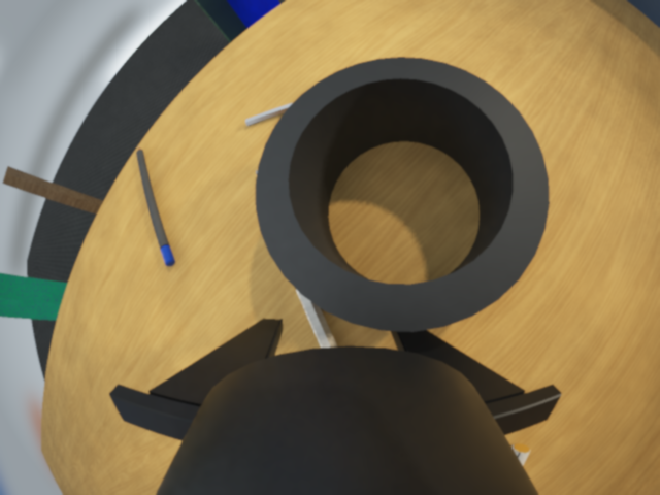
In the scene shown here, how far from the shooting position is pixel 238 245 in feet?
0.491

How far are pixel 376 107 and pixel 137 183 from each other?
0.720ft

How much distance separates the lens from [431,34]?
13.8 cm

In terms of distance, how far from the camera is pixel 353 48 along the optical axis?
15.4 cm

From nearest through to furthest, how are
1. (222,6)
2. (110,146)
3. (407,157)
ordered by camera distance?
(407,157)
(222,6)
(110,146)

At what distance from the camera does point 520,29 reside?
0.119 meters

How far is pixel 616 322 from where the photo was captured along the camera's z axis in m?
0.079

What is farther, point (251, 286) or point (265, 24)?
point (265, 24)

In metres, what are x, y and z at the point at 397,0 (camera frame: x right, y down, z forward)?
(0.057, -0.209, 0.153)

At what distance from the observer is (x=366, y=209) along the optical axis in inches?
5.16

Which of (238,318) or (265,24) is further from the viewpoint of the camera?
(265,24)

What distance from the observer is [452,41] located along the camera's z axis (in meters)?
0.133

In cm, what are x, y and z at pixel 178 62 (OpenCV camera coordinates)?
(-133.2, -163.2, 170.2)

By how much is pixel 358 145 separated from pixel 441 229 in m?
0.058

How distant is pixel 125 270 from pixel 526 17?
0.404m

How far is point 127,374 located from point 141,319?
62 millimetres

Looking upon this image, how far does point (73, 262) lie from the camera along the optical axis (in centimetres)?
172.5
